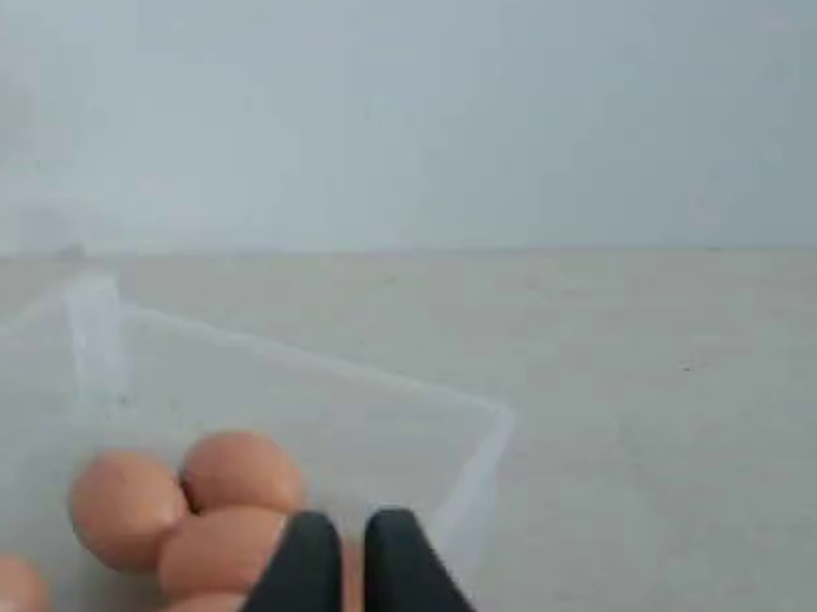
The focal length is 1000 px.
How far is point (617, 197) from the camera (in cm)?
68.3
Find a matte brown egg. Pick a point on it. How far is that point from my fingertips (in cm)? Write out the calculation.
Where the fingertips would meet: at (357, 578), depth: about 12.0 cm
Matte brown egg: at (232, 467), depth: about 39.9 cm
Forward = object depth - fingertip depth = 39.9 - 12.0 = 27.9 cm
Right of the fingertips: about -5.1 cm
Down from the fingertips: about 3.0 cm
Total distance = sqrt(forward^2 + right^2 + down^2) = sqrt(27.9^2 + (-5.1)^2 + 3.0^2) = 28.5 cm
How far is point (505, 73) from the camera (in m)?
0.65
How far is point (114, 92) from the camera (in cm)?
65.6
